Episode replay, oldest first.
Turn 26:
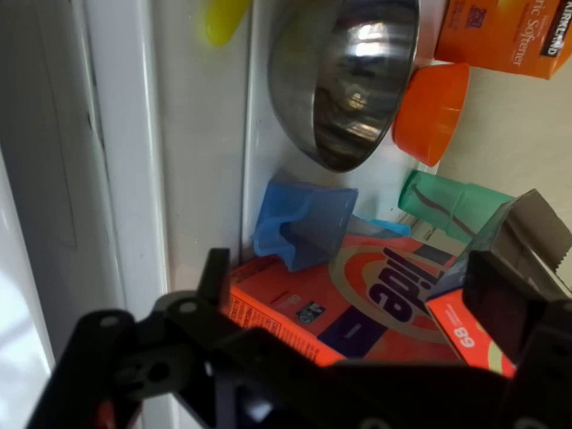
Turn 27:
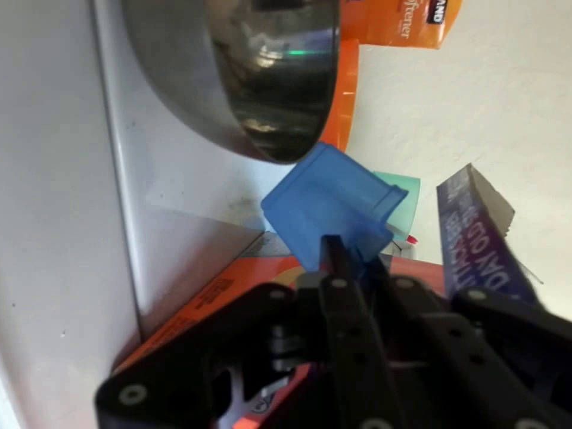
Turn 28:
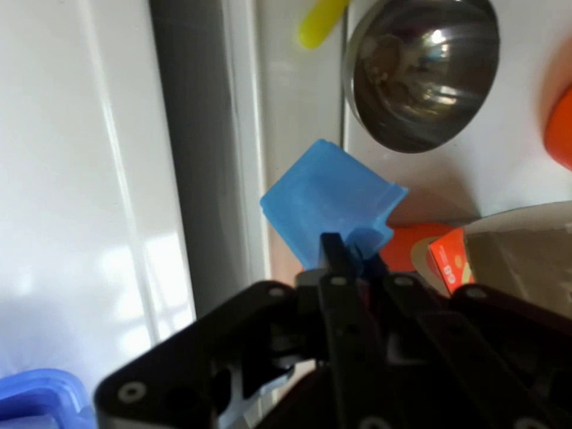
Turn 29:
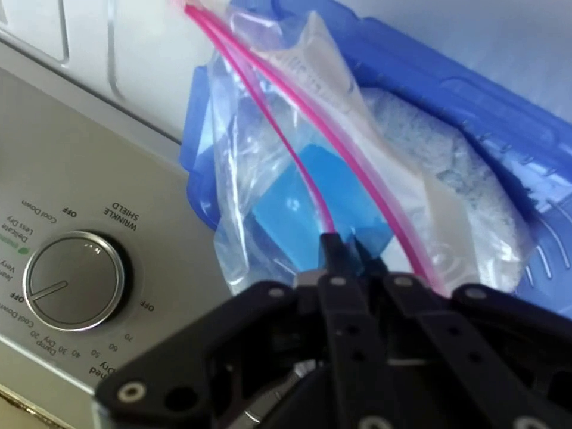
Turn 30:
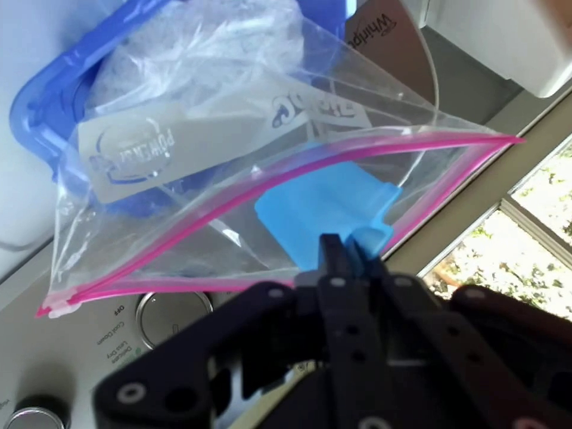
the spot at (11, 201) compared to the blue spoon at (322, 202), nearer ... the blue spoon at (322, 202)
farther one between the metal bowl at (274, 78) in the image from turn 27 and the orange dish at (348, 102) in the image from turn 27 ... the orange dish
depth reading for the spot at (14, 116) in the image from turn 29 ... 325 mm
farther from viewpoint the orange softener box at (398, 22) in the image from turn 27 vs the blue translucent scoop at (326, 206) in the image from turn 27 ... the orange softener box
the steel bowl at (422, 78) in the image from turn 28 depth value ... 329 mm
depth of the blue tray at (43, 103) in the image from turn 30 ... 230 mm
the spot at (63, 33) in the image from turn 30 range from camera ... 247 mm
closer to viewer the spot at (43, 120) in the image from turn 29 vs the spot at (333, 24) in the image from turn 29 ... the spot at (333, 24) in the image from turn 29
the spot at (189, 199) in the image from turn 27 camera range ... 257 mm
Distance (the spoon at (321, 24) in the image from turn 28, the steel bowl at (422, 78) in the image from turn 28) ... 85 mm
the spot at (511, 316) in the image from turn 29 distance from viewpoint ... 113 mm
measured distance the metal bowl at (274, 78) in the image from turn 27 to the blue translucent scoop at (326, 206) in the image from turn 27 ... 64 mm
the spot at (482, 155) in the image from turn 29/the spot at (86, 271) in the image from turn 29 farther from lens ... the spot at (86, 271) in the image from turn 29
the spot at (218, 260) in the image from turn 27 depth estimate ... 321 mm
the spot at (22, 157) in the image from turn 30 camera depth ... 300 mm
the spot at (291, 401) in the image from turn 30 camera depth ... 86 mm
